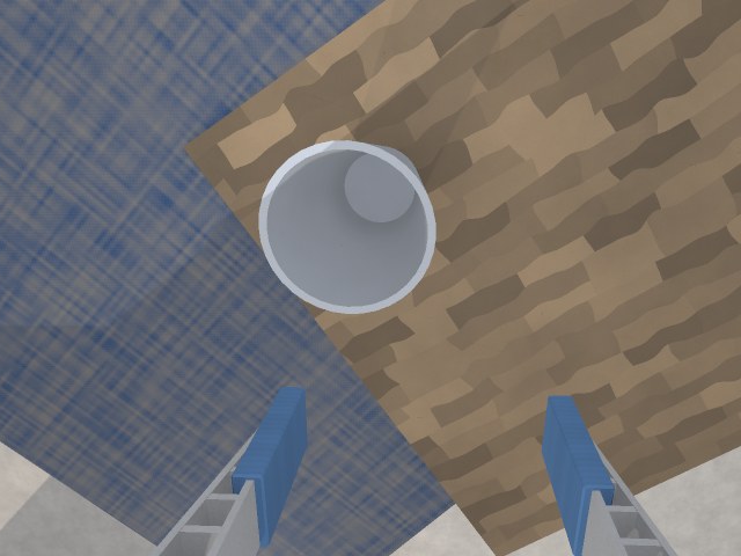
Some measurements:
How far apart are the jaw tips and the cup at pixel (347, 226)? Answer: 14.5 centimetres
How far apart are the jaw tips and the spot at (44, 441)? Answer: 34.5 centimetres
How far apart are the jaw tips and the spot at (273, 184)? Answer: 9.9 centimetres
